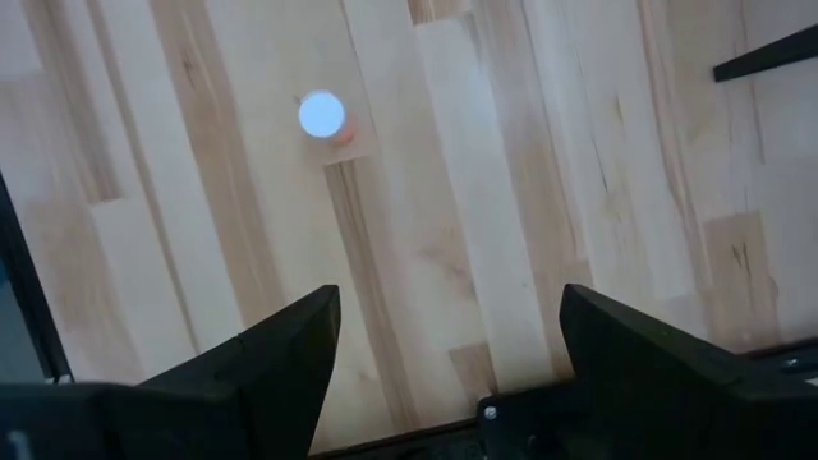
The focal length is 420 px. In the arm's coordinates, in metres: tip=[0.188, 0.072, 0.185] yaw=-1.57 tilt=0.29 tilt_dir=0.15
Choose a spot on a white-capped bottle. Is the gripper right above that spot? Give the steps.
White-capped bottle: pixel (321, 116)
Spot straight below the gripper: (441, 239)
Gap right in the image ≈ -0.072 m
Gap up in the image ≈ 0.076 m
Image right, in the arm's axes = (cos(yaw), sin(yaw)) = (cos(-1.57), sin(-1.57)) = (0.001, -1.000)
Image up, in the arm's axes = (-sin(yaw), cos(yaw)) = (1.000, 0.001)
Move = gap right * image right + gap up * image up = -0.072 * (0.001, -1.000) + 0.076 * (1.000, 0.001) = (0.076, 0.072) m
Goal = tip + move = (0.188, 0.072) + (0.076, 0.072) = (0.264, 0.144) m
Length of the move = sqrt(0.076^2 + 0.072^2) = 0.105 m
Lined up (within 0.02 m)? 0.105 >= 0.02, so no
